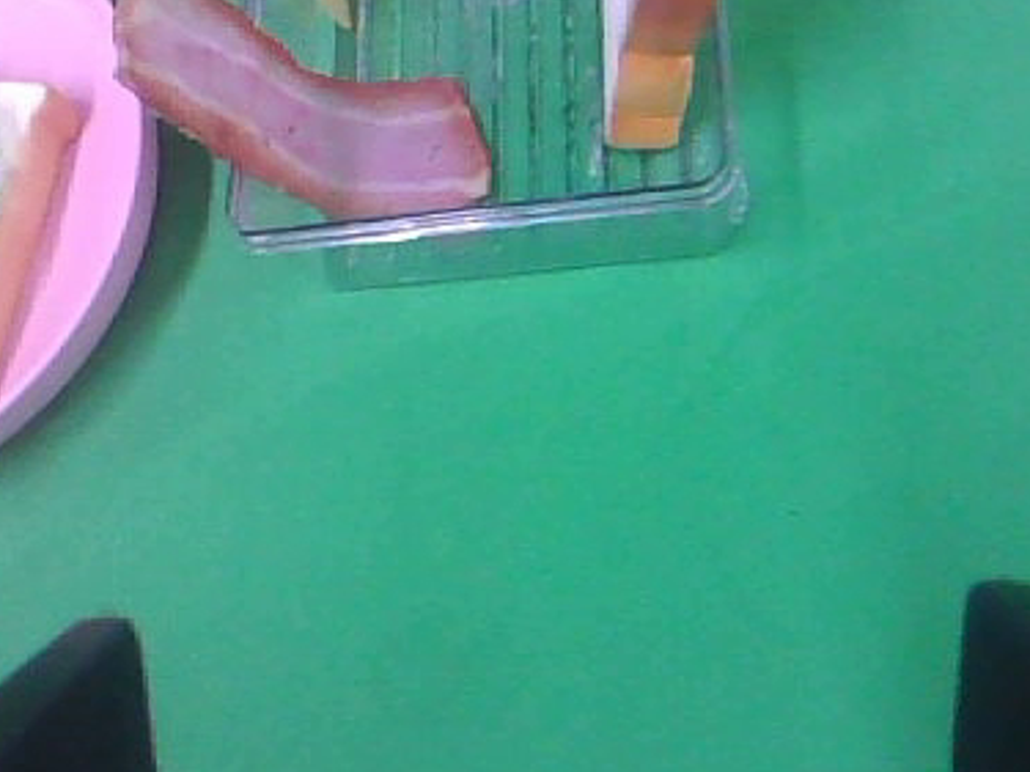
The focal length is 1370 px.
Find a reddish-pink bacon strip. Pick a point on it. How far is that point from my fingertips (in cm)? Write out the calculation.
Where the fingertips would meet: at (532, 698), depth ~ 12.0 cm
Reddish-pink bacon strip: at (361, 149), depth ~ 38.0 cm
Ahead = object depth - fingertip depth = 38.0 - 12.0 = 26.0 cm
Right of the fingertips ~ -4.7 cm
Down from the fingertips ~ -8.4 cm
Total distance = sqrt(ahead**2 + right**2 + down**2) = sqrt(26.0**2 + (-4.7)**2 + (-8.4)**2) = 27.7 cm
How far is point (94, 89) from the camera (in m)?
0.433
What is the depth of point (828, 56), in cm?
38.4
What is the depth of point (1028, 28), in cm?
37.3
